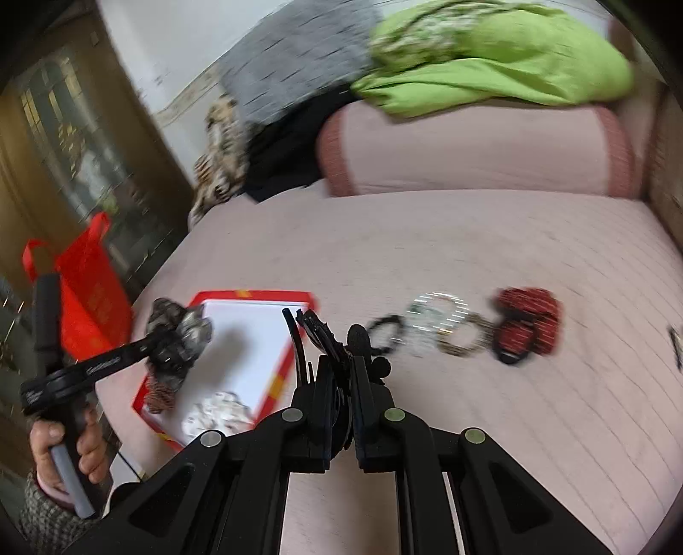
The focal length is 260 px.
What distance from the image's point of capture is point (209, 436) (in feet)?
0.20

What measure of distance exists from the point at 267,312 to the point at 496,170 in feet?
1.68

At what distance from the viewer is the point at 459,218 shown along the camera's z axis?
1.295 ft

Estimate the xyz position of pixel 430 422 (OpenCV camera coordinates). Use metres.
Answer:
(0.088, 0.120, 0.216)

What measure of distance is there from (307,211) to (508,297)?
1.580ft

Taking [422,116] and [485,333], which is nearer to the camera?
[485,333]

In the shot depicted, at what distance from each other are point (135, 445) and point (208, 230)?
2.161 ft

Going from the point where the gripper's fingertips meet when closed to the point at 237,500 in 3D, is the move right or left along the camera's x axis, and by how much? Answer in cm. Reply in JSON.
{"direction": "left", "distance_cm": 2.3}

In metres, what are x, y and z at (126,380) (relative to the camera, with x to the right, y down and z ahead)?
(-0.448, 0.182, 0.404)

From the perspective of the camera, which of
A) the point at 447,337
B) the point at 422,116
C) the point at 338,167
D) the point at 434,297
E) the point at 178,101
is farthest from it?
the point at 178,101

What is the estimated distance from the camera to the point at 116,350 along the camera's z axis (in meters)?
0.15

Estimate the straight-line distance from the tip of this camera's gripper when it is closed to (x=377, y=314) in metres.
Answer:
0.20

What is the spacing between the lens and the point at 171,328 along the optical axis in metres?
0.23

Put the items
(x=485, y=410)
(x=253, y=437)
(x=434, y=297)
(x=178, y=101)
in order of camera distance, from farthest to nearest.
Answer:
(x=178, y=101), (x=434, y=297), (x=485, y=410), (x=253, y=437)

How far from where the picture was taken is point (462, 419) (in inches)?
8.09

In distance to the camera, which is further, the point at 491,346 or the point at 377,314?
the point at 377,314

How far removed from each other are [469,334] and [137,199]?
133.5 cm

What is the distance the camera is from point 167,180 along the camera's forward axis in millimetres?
1003

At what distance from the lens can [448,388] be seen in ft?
0.76

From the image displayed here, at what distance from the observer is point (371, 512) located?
170mm

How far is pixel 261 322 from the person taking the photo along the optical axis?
0.38 metres

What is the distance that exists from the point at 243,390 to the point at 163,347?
12.0 centimetres

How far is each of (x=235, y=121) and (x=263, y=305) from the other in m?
0.68

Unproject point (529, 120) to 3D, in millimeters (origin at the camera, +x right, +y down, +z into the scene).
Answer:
(379, -344, 325)

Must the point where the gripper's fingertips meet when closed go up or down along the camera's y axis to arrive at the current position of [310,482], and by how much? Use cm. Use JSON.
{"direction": "down", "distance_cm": 14.3}

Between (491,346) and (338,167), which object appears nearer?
(491,346)

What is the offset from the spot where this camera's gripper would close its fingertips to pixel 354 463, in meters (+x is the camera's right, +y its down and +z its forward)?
(0.015, 0.121, 0.080)
